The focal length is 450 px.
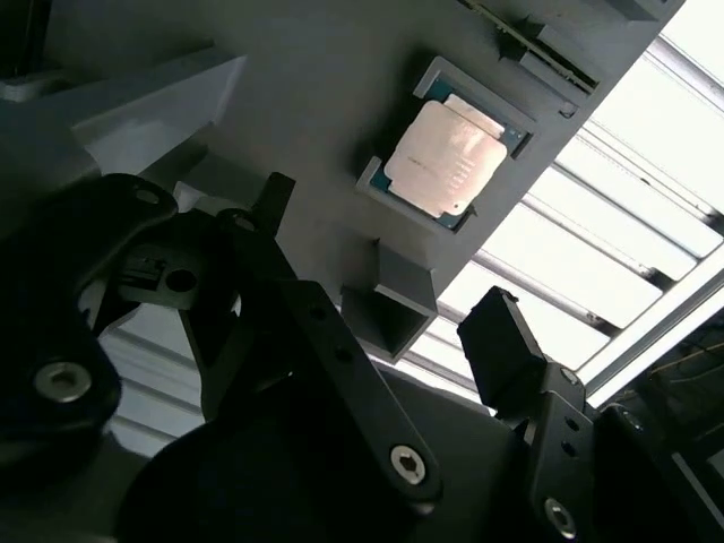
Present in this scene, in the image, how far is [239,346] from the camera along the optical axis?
94mm

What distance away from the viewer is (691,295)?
25.3 cm

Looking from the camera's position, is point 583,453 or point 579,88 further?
point 579,88

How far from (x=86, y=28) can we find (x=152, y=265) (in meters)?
0.15

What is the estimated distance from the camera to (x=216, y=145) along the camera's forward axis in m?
0.21

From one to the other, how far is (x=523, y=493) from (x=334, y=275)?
0.18 metres

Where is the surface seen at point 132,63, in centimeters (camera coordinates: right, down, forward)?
(-9.8, -8.8, 19.0)

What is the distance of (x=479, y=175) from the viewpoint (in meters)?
0.20

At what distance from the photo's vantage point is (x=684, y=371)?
52.84 inches

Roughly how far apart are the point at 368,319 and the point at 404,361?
0.06 meters

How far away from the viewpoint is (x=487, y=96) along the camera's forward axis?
0.18 metres

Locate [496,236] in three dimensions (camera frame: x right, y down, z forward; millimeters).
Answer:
(72, -17, 236)

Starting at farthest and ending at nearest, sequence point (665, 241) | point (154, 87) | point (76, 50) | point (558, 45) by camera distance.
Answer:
point (665, 241), point (76, 50), point (558, 45), point (154, 87)

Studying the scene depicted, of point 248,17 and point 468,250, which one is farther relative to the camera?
point 468,250

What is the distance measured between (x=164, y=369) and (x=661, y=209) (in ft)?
1.00

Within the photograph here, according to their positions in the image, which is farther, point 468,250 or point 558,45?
point 468,250

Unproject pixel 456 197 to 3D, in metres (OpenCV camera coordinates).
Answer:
(0.044, -0.033, 0.203)

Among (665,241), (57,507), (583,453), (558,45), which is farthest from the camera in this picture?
(665,241)

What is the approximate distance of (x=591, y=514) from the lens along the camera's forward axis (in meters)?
0.07

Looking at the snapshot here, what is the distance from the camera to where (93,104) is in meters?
0.10

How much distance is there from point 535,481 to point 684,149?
0.689 feet

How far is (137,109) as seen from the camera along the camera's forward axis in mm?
111

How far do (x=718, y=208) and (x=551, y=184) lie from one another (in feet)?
0.29
